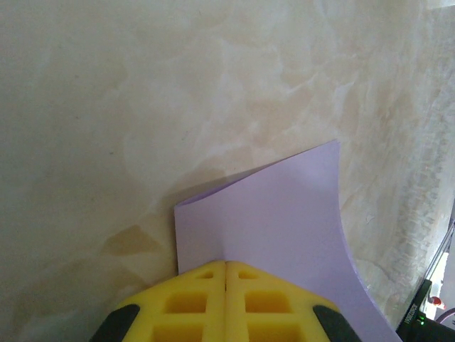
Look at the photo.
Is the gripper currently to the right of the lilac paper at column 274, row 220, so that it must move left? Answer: no
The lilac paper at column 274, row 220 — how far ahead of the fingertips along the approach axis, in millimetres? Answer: 21
